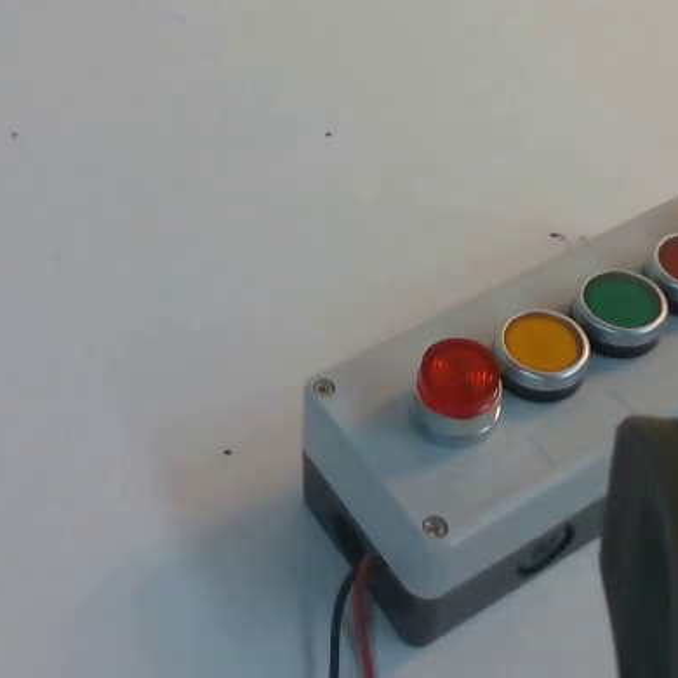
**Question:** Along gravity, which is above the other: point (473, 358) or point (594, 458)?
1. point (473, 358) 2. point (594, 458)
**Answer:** 1

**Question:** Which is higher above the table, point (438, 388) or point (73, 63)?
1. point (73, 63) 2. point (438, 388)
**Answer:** 2

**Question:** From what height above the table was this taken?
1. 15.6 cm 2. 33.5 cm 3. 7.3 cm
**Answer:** 2

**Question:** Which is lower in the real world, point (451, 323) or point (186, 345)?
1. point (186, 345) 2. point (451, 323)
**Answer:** 1

